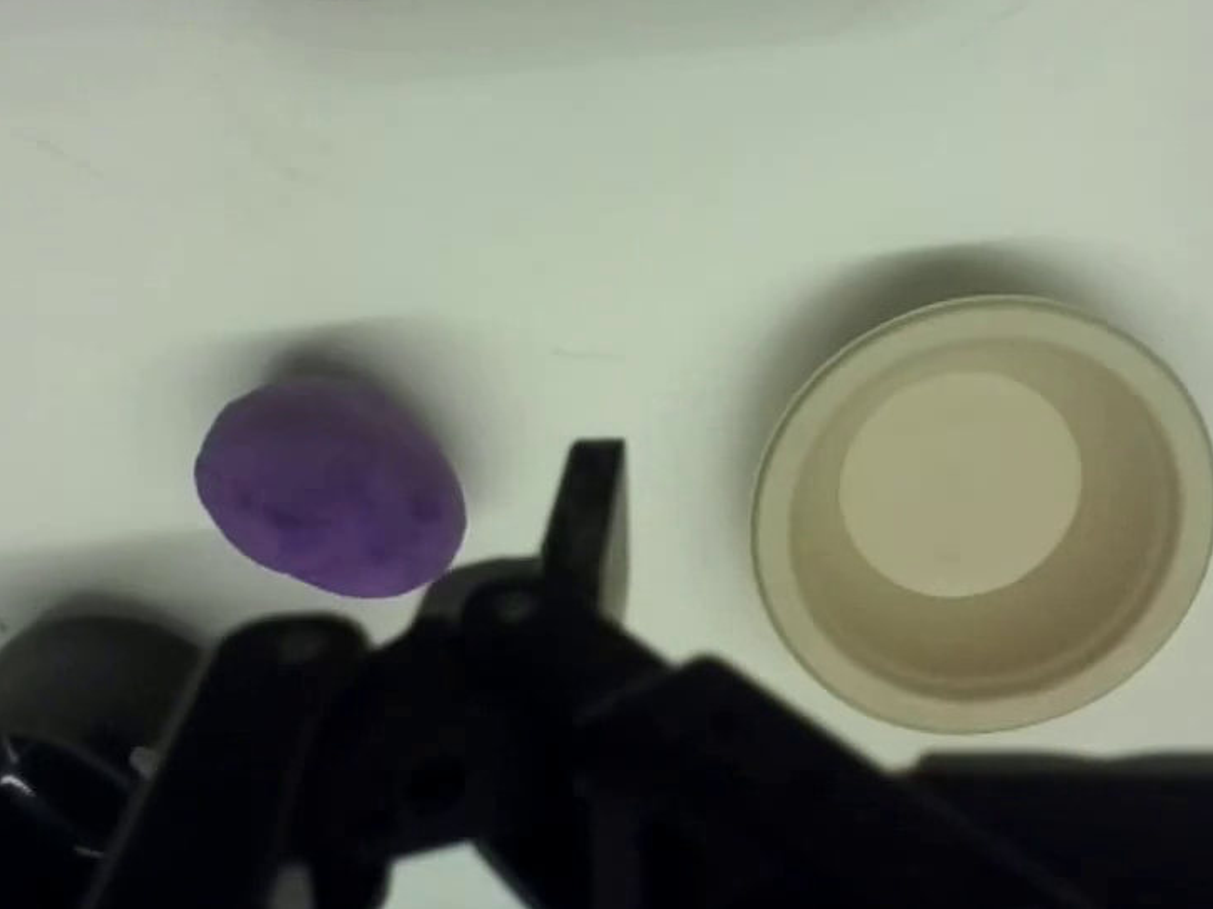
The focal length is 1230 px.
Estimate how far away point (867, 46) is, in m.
0.402
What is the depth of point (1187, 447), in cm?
41.1
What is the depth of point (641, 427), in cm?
43.6
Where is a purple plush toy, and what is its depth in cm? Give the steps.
Position in the image: (332, 489)
Opposite edges: (211, 425), (464, 532)
Span in the image = √((464 − 211)² + (532 − 425)²) = 275 px
Real span ≈ 8.4 cm
Distance = focal length × real span ÷ span in the image = 1230 × 8.4 ÷ 275 = 37.6 cm
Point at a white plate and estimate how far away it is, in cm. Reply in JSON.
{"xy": [957, 481], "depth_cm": 44.7}
